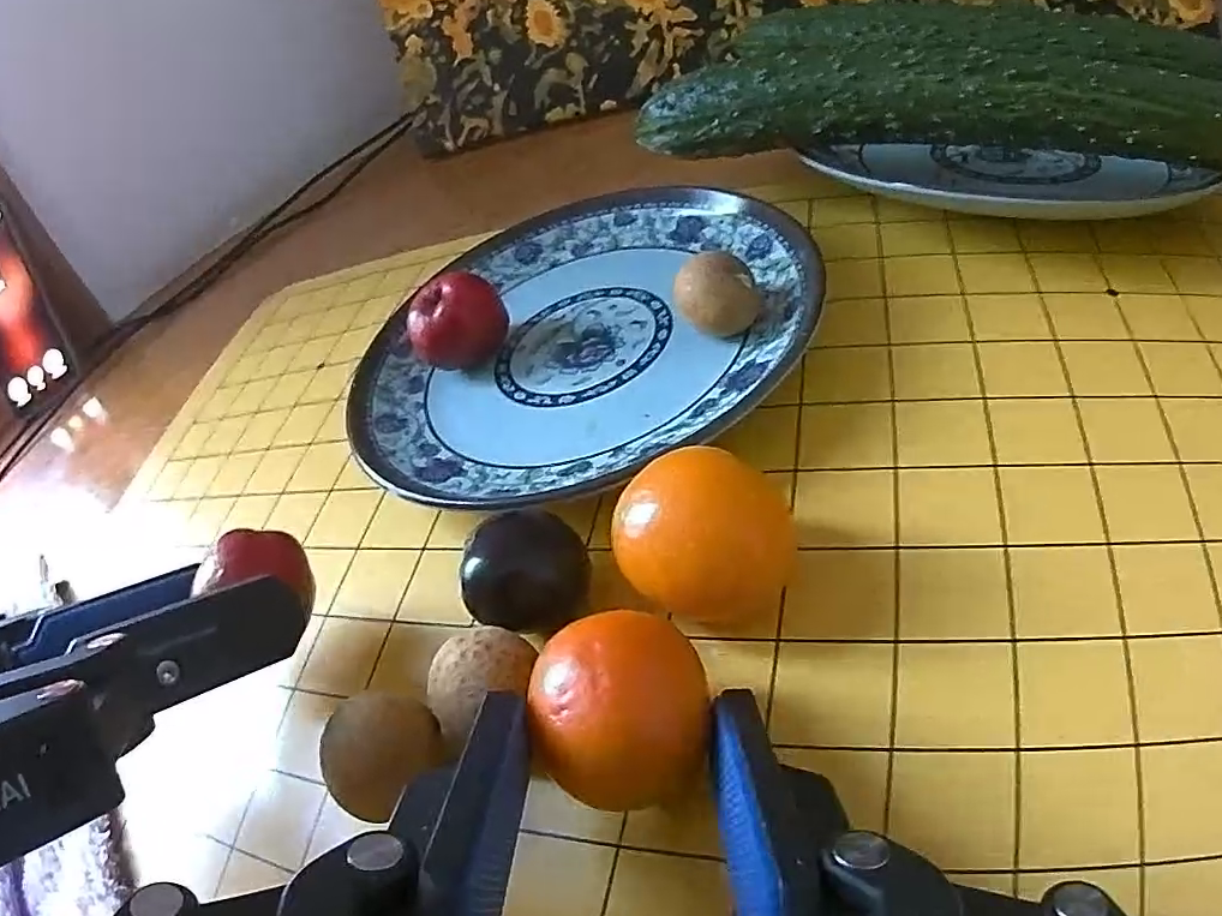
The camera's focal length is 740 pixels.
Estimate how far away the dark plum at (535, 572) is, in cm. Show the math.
Real size ≈ 2.7 cm
Edge pixels: (461, 558), (590, 584)
Size in the image = √((590 − 461)² + (584 − 558)²) = 132 px
Depth = focal length × real size / size in the image = 740 × 2.7 / 132 = 15.1 cm
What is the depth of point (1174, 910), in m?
0.084
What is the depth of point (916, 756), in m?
0.120
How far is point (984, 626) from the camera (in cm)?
13.0
